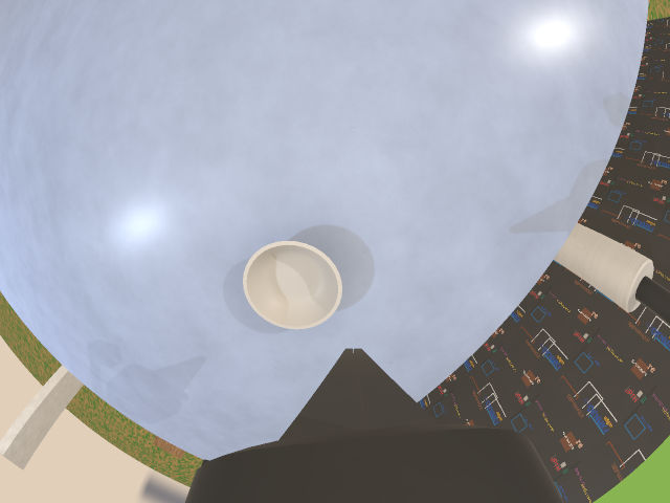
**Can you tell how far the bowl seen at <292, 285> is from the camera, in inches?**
8.3

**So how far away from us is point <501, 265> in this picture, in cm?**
20.8

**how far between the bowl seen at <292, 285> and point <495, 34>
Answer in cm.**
27.1

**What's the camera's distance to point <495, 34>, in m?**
0.135

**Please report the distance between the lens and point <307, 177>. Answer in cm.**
18.3

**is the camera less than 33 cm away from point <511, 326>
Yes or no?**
No.

